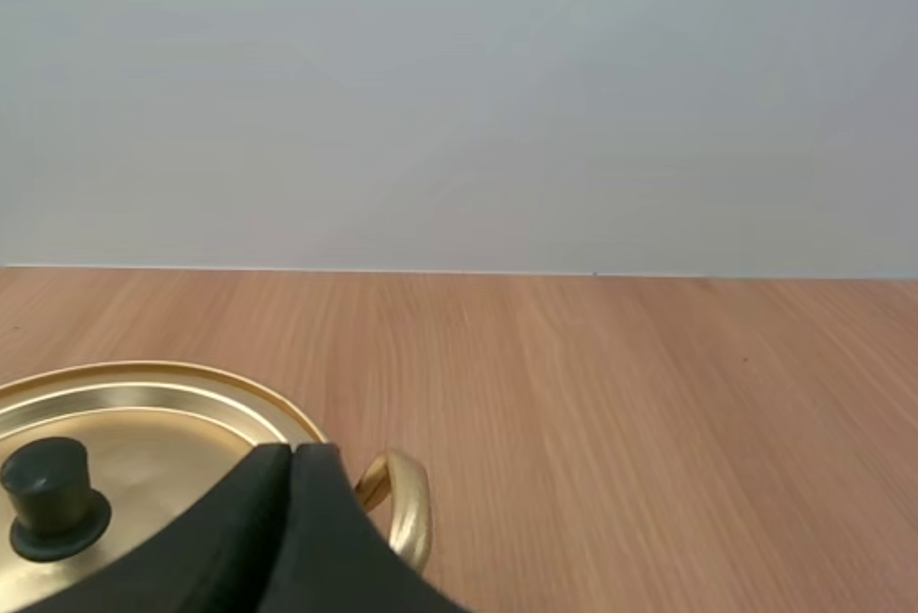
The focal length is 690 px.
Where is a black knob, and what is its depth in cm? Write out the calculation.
Position in the image: (45, 477)
Endpoints: (33, 443), (70, 555)
Size in the image = √((70 − 33)² + (555 − 443)²) = 118 px
Real size ≈ 3.3 cm
Distance from the camera = focal length × real size / size in the image = 690 × 3.3 / 118 = 19.3 cm
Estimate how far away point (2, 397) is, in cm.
25.1
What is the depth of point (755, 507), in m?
0.30
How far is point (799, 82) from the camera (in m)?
0.42
